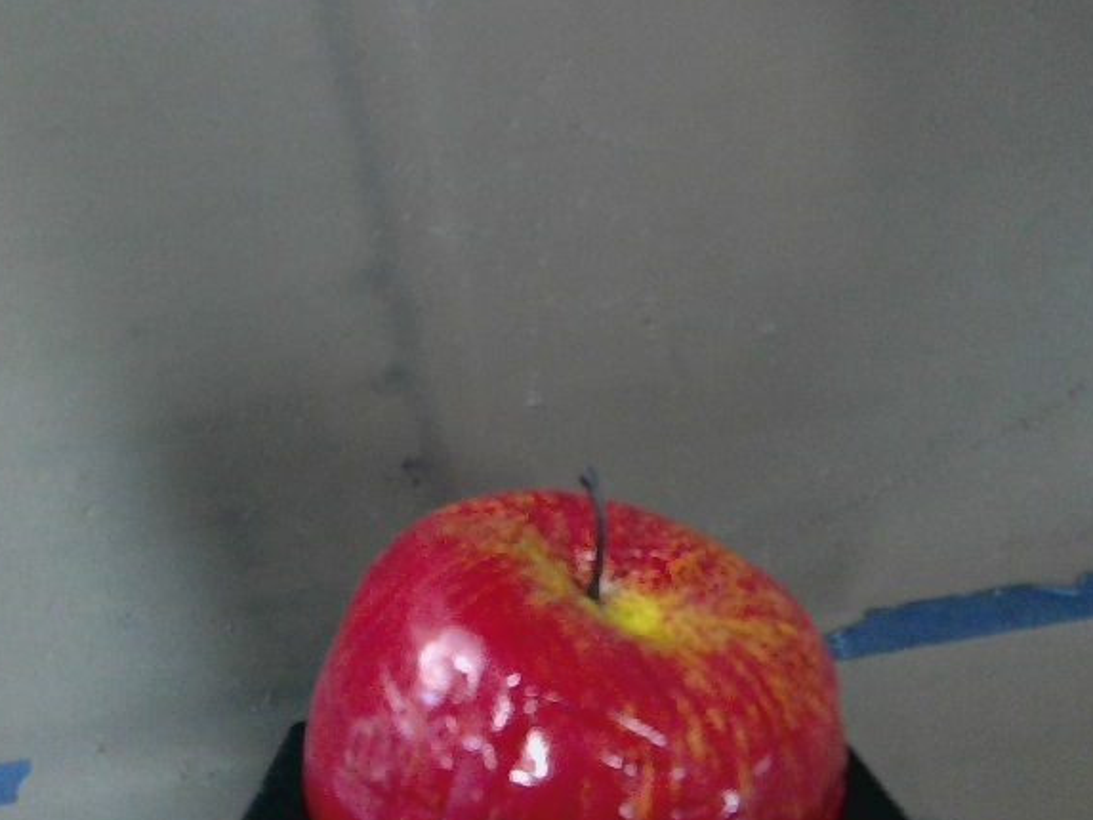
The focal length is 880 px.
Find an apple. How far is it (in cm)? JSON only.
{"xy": [565, 689], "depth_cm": 11.0}
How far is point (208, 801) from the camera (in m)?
0.196
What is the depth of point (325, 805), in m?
0.117
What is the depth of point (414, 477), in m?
0.176
